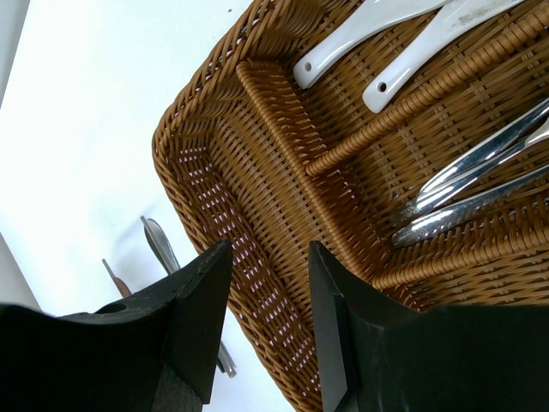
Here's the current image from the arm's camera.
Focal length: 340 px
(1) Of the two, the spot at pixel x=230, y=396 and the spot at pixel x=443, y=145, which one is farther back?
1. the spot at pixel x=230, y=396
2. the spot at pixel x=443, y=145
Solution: 1. the spot at pixel x=230, y=396
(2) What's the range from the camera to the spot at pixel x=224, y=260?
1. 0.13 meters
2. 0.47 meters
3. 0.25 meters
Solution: 1. 0.13 meters
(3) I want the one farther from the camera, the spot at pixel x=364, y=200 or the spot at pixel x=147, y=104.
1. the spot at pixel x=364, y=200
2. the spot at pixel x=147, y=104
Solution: 2. the spot at pixel x=147, y=104
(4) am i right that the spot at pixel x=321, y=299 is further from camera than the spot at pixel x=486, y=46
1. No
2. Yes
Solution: 1. No
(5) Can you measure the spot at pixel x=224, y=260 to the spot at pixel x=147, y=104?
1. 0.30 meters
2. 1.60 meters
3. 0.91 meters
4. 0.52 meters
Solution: 1. 0.30 meters
